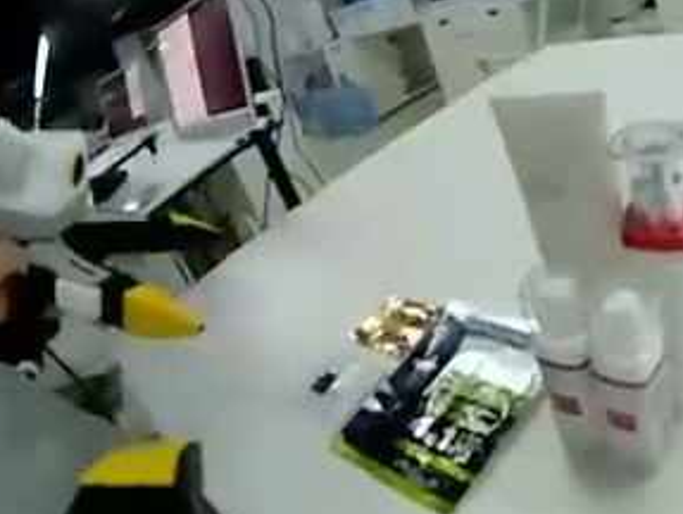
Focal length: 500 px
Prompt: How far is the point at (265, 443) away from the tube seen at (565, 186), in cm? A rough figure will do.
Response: Just about 29 cm.

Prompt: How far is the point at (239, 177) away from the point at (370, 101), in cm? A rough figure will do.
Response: Just about 168 cm.

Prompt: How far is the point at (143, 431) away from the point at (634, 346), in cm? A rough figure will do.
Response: Just about 45 cm.

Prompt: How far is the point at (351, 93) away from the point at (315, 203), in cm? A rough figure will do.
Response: Just about 311 cm.

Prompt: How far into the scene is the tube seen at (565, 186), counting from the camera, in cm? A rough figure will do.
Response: Estimated at 21 cm.

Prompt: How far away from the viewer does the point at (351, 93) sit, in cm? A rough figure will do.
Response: About 365 cm from the camera.

